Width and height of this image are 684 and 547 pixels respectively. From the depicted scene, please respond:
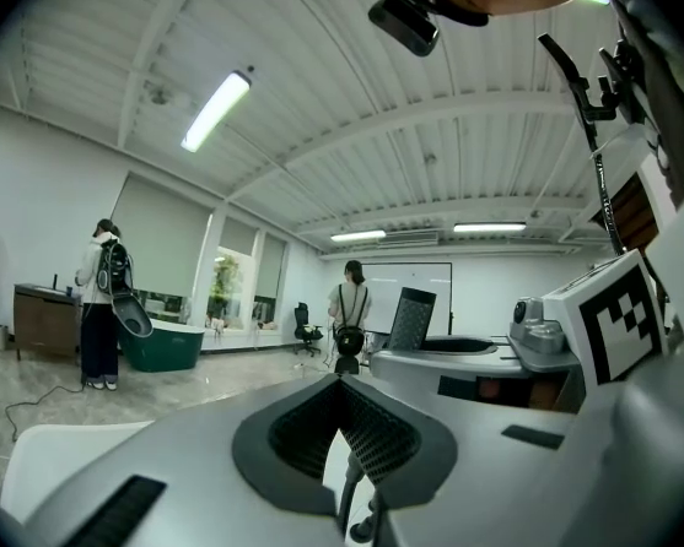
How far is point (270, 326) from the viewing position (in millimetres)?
3873

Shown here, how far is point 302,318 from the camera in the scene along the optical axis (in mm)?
4106

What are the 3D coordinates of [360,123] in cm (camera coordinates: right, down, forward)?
(18.9, -149.4, 157.3)

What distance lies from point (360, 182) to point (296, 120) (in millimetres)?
1244

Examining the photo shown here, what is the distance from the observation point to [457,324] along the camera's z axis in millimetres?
3506

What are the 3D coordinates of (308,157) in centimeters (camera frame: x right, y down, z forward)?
(-37.3, -134.8, 195.4)

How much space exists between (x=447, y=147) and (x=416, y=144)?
359 millimetres

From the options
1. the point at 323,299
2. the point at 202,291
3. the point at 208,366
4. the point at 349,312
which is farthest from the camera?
the point at 323,299

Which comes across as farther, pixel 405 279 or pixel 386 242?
pixel 386 242

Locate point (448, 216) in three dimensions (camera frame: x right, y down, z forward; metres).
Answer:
(1.952, -1.062, 3.101)

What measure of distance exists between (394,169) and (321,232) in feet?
8.211

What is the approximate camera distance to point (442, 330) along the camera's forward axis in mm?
1898

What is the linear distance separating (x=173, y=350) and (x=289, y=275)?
2928 millimetres

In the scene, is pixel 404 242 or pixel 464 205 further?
pixel 404 242

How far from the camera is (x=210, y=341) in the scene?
104.14 inches

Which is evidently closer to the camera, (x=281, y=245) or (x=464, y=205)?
(x=464, y=205)

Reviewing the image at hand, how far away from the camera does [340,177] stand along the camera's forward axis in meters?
2.536

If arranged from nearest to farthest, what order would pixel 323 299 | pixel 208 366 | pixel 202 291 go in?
pixel 208 366, pixel 202 291, pixel 323 299

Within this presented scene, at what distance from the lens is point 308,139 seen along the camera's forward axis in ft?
6.193

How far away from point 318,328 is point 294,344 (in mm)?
794

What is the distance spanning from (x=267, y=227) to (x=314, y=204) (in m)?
1.293

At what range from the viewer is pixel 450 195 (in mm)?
2563

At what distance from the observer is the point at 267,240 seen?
154.79 inches
